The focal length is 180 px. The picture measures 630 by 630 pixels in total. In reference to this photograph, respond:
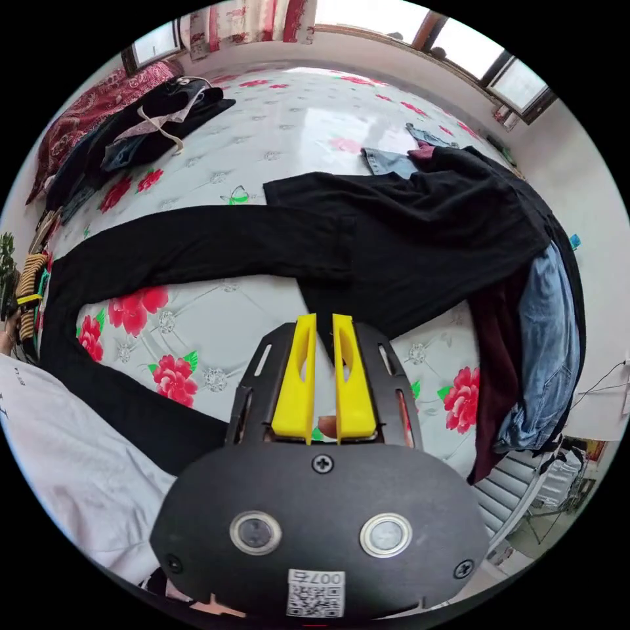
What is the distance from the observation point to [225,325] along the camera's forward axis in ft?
0.850

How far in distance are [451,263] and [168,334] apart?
1.681 feet

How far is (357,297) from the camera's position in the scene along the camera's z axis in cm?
28.3

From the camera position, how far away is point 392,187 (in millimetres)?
314

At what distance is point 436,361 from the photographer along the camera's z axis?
0.962ft

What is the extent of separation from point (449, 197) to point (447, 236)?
0.090 m

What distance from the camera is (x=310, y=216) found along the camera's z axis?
295 mm

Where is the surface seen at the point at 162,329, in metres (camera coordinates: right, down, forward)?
(-0.259, 0.012, 0.244)

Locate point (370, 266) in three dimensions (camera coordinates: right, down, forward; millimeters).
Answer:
(89, -94, 292)

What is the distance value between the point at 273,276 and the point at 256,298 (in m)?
0.043

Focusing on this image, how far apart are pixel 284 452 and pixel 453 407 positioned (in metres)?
0.392

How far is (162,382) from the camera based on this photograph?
0.765 ft

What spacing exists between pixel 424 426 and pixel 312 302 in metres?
0.304

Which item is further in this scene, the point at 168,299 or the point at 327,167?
the point at 327,167

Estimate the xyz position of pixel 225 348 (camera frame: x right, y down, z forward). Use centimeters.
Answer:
(-13.8, 3.9, 25.5)

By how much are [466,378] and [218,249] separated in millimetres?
531

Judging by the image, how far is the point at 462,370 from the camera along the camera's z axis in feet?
0.980

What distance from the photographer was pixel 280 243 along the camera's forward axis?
281mm

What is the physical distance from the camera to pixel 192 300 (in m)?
0.256
